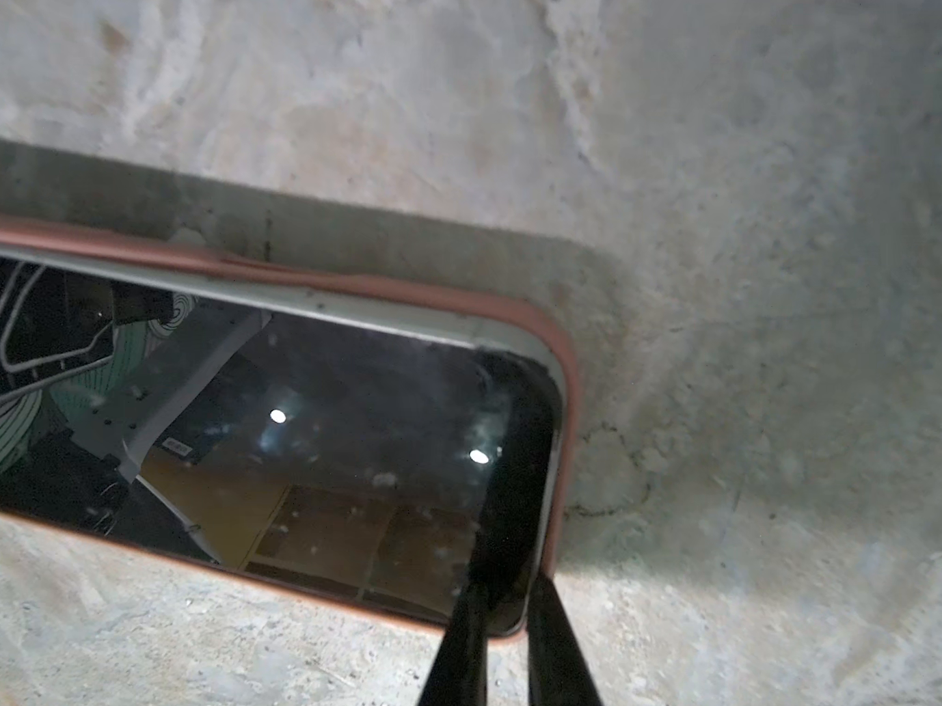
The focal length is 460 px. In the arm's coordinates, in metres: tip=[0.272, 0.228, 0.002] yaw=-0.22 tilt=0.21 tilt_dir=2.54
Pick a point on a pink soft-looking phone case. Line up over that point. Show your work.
Pink soft-looking phone case: pixel (50, 234)
Spot straight below the gripper: (499, 602)
Error right in the image ≈ -0.081 m
Error up in the image ≈ 0.068 m
Image right, in the arm's axes = (cos(yaw), sin(yaw)) = (cos(-0.22), sin(-0.22)) = (0.976, -0.218)
Image up, in the arm's axes = (-sin(yaw), cos(yaw)) = (0.218, 0.976)
Move = error right · image right + error up · image up = -0.081 · (0.976, -0.218) + 0.068 · (0.218, 0.976) = (-0.064, 0.084) m
Target = tip + move = (0.272, 0.228) + (-0.064, 0.084) = (0.208, 0.312) m
Length of the move = √((-0.064)² + 0.084²) = 0.106 m
Lined up already (within 0.02 m)? 0.106 ≥ 0.02, so no
